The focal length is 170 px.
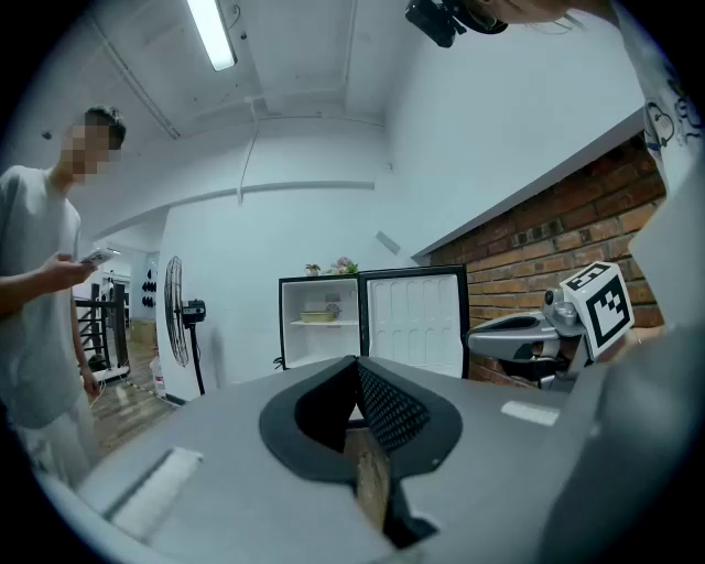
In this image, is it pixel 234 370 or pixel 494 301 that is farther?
pixel 234 370

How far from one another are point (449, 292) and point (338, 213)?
109.1 cm

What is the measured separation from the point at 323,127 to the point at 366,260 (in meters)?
1.511

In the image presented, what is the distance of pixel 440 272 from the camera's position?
568 mm

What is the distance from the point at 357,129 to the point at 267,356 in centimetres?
231.5

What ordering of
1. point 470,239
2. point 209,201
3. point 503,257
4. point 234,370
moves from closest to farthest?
point 503,257, point 470,239, point 234,370, point 209,201

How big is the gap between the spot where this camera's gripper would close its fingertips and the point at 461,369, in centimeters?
61.1

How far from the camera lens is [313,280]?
2.409ft

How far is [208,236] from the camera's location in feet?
3.931

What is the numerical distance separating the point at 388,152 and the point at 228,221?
1.649 metres

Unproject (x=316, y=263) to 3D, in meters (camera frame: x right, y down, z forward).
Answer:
(-0.291, -0.120, 1.262)

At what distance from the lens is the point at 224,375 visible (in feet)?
3.534

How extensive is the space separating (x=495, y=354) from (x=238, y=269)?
1531 millimetres

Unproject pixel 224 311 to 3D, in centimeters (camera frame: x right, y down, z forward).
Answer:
(-106.4, 26.2, 114.4)

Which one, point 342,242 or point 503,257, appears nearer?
point 503,257

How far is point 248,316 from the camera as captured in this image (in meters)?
1.160

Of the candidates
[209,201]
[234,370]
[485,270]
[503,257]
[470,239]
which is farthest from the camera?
[209,201]

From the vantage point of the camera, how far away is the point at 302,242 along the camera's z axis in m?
1.270

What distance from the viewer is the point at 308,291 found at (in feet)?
3.115

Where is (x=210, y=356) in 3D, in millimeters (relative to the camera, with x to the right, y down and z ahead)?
(-1227, 661, 1085)

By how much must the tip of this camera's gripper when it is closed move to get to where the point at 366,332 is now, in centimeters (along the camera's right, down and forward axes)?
(3.7, 14.7, 50.2)

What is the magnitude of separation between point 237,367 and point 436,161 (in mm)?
2021

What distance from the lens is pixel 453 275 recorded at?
553 mm

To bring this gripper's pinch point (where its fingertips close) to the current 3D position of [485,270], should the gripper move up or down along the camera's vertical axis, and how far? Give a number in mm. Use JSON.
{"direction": "up", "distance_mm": 95}

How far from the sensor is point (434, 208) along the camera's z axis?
86.6 cm

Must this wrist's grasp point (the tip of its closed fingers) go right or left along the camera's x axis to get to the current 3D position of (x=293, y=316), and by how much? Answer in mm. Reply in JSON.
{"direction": "left", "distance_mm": 323}
